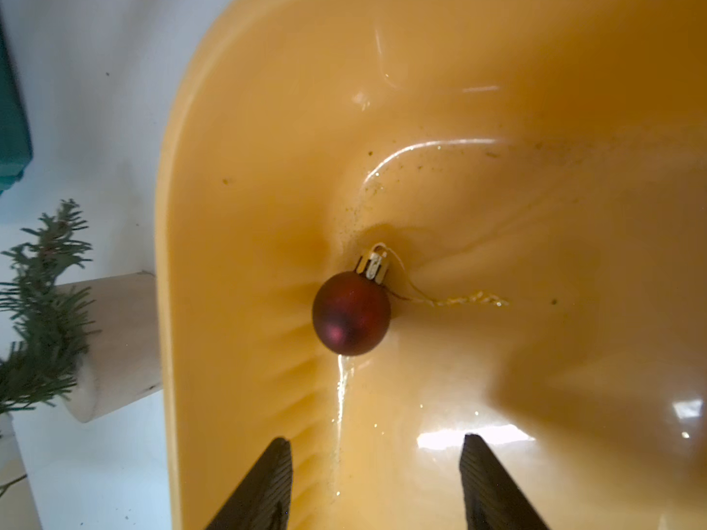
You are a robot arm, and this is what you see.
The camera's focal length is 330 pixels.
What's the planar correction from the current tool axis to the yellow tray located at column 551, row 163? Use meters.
Move 0.050m to the right and 0.072m up.
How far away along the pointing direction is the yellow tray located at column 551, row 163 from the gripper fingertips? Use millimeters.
32mm in the pointing direction.
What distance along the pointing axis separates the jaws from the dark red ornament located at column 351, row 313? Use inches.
I'd say 1.1in.
